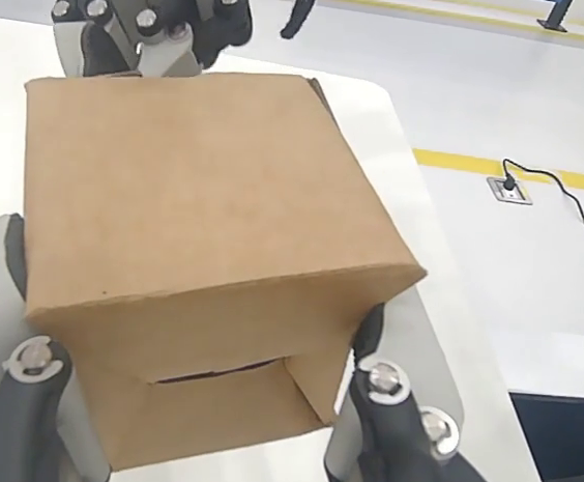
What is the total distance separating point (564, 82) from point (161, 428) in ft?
9.443

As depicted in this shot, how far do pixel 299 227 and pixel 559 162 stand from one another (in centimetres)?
212.1

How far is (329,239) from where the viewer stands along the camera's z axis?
10.3 cm

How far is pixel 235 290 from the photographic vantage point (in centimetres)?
9.2

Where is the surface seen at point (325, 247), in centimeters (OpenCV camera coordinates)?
(0.7, 0.1, 10.1)

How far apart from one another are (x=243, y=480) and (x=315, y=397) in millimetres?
146

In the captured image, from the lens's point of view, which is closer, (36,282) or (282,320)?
(36,282)

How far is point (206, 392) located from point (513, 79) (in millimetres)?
2679

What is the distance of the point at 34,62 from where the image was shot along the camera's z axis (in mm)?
543

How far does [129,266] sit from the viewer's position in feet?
0.292

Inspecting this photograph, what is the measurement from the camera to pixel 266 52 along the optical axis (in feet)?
7.451

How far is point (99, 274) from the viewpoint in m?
0.087

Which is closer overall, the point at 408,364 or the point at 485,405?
the point at 408,364

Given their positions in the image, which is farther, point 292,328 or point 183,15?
point 183,15

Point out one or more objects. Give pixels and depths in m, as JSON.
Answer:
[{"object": "carton", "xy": [191, 197], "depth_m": 0.106}]

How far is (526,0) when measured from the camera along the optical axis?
123.54 inches

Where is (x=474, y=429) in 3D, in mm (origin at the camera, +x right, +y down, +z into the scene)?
(116, 120, 328)

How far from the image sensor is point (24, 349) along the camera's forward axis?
0.078 meters
